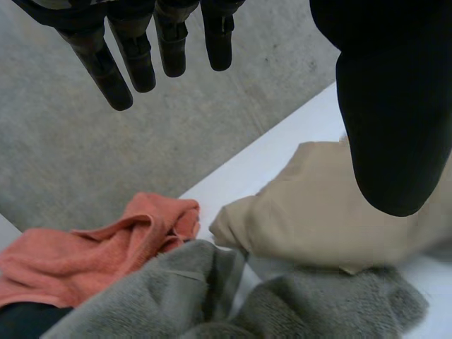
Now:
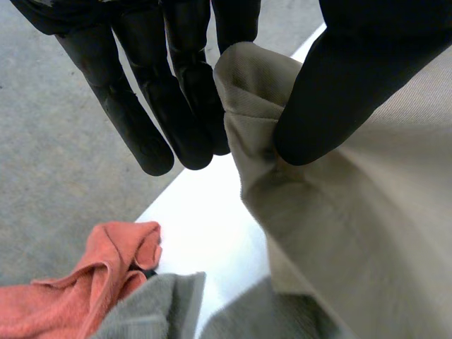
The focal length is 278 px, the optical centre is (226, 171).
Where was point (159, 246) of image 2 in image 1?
[198, 222]
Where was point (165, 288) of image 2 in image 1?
[207, 253]
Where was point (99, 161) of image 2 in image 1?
[152, 134]
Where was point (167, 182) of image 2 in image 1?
[210, 170]
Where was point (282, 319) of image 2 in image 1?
[348, 291]
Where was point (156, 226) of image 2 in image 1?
[196, 205]
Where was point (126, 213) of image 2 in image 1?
[165, 192]
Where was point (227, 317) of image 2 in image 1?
[275, 288]
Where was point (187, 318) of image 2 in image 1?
[225, 289]
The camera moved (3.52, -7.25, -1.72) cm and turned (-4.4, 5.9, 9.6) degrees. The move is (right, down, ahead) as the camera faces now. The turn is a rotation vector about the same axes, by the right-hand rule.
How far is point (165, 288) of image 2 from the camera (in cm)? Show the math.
Same point in image 1: (207, 253)
Lens distortion: small
Without the rotation = (207, 253) rotated by (4.4, -5.9, -9.6) degrees = (191, 235)
Disparity in y = 235 - 288 = -53 px
Pixels from centre = 235 - 171 = 64 px
Depth = (focal length · move down - pixels from centre · move ahead) / disparity = (278 · (-7.25) - 64 · (-1.72)) / (-53) = (-2015.5 - (-110.08)) / (-53) = -1905.42 / (-53) = 36.0 cm
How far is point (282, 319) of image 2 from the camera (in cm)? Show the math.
Same point in image 1: (348, 291)
Lens distortion: small
Without the rotation = (348, 291) rotated by (4.4, -5.9, -9.6) degrees = (328, 244)
Disparity in y = 244 - 319 = -75 px
Pixels from centre = 244 - 171 = 73 px
Depth = (focal length · move down - pixels from centre · move ahead) / disparity = (278 · (-7.25) - 73 · (-1.72)) / (-75) = (-2015.5 - (-125.56)) / (-75) = -1889.94 / (-75) = 25.2 cm
